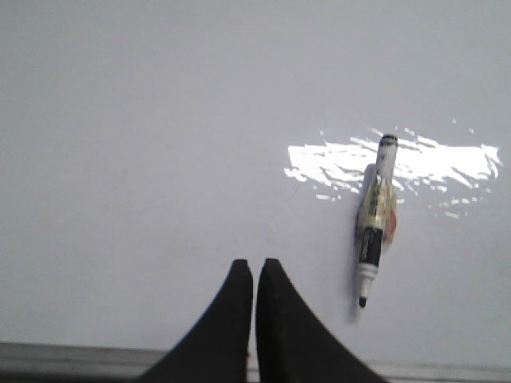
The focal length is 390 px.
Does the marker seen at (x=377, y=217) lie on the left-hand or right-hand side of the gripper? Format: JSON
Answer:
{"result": "right"}
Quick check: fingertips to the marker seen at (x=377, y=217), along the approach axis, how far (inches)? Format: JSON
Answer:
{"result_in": 6.7}
